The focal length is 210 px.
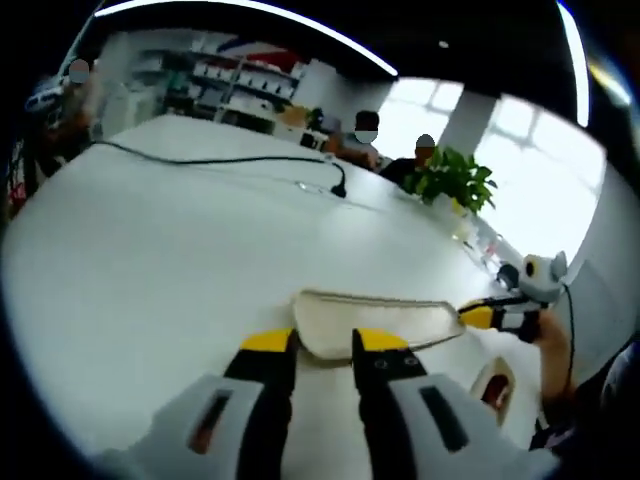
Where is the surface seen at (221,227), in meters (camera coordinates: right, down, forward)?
(-0.099, -0.010, 0.181)

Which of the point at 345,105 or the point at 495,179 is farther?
the point at 345,105

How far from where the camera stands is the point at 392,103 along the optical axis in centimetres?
316.1

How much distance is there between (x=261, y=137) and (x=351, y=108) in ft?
14.183

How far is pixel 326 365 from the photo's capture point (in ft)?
0.378

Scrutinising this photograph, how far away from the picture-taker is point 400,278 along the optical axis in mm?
258

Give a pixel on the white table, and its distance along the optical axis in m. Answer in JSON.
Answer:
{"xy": [150, 260], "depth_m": 0.109}

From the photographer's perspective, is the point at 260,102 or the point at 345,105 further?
the point at 345,105

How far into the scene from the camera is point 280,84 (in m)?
3.414

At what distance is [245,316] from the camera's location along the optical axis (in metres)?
0.119

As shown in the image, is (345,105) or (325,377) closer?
(325,377)

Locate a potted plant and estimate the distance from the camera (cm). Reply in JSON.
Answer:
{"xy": [452, 178], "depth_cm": 78.9}

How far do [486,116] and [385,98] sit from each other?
6.976ft

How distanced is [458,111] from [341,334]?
10.724 feet

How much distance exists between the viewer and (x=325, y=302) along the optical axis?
0.530ft

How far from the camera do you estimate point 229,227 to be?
18.7cm

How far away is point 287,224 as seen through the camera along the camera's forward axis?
0.800ft

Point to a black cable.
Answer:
(200, 161)

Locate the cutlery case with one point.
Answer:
(478, 385)

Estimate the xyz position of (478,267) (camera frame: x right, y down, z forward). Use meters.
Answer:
(0.527, 0.103, 0.579)

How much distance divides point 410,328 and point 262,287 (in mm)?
143
